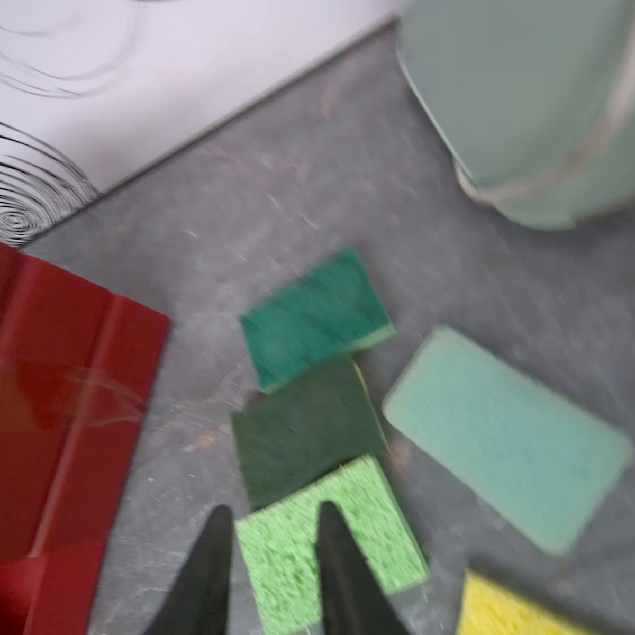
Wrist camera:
### Moving the pale sponge at (508, 440) horizontally to reach the dark sponge at (305, 429): right or left?
left

### The pale sponge at (508, 440) stays where it is. Does the lime sponge at (372, 523) need to be moved left or right to reach it?
right

